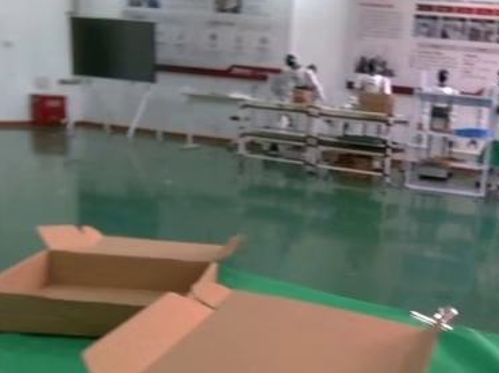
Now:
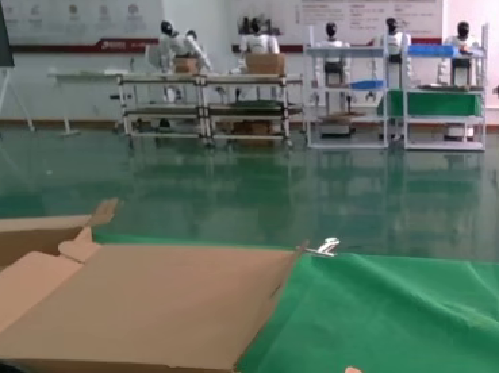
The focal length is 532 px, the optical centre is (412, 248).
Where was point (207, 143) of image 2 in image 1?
[310, 171]
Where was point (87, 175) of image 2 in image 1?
[199, 187]
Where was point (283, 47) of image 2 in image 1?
[394, 88]
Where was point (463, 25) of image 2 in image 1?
out of view
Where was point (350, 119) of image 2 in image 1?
[449, 164]
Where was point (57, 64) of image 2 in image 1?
[191, 84]
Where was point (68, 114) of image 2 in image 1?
[192, 129]
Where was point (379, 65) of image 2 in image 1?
[485, 115]
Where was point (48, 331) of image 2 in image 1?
out of view
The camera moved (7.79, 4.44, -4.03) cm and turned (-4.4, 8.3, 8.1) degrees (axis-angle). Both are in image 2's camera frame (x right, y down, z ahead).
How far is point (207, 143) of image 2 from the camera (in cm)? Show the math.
Same point in image 1: (310, 171)
Lens distortion: small
Corrected for the turn = (310, 171) rotated by (4.4, -8.3, -8.1) degrees = (212, 146)
Disparity in x = 212 − 207 = 5 px, too small to triangulate
Estimated depth ≈ 556.6 cm
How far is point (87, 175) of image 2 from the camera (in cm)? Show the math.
Same point in image 1: (199, 187)
Lens distortion: small
Corrected for the turn = (199, 187) rotated by (4.4, -8.3, -8.1) degrees = (90, 178)
Disparity in x = 90 − 87 = 3 px, too small to triangulate
Estimated depth ≈ 422.2 cm
